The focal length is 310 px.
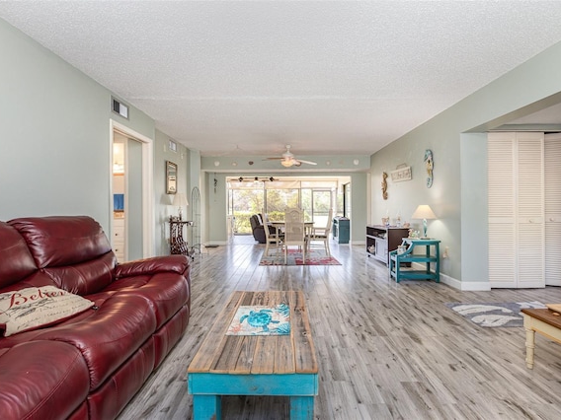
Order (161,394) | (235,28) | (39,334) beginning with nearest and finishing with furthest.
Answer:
(39,334) < (161,394) < (235,28)

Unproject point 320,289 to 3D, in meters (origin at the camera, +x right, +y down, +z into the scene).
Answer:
(0.55, 1.08, 4.16)

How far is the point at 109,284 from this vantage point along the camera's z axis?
2.58 m

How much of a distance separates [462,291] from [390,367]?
8.15 feet

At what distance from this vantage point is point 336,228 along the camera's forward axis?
1055 centimetres

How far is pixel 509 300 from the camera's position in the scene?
3.61m

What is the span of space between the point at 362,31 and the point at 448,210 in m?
2.93

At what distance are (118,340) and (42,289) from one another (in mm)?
695

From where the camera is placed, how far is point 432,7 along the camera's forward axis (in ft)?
6.90

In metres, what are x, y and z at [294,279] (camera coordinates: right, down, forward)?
(0.22, 1.07, 4.74)

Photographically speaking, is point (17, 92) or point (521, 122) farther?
point (521, 122)

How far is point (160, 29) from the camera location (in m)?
2.39

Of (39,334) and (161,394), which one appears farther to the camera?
(161,394)

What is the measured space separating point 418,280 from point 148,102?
461 centimetres

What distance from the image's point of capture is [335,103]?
4.04 metres

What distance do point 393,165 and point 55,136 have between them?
5.70 m

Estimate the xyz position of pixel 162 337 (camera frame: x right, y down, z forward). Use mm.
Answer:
(-803, 872, 2109)

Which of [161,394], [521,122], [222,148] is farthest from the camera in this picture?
[222,148]

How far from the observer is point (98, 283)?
2440 mm

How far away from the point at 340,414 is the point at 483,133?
3.92 meters

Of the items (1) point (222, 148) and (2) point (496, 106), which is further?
(1) point (222, 148)

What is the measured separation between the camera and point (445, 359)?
7.30 ft

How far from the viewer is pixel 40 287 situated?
6.15ft
